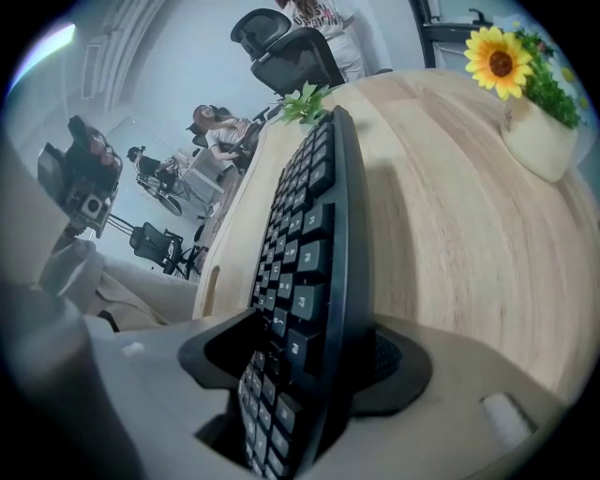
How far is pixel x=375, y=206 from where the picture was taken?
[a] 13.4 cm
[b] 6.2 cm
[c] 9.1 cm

[a] 13.4 cm

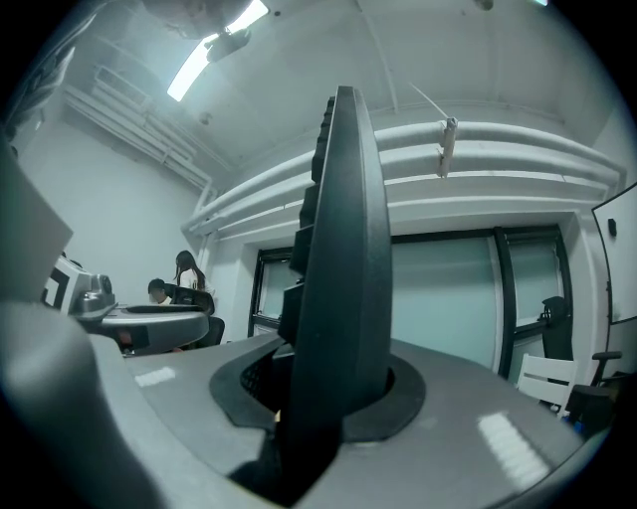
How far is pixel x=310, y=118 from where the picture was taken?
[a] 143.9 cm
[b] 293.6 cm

[a] 143.9 cm

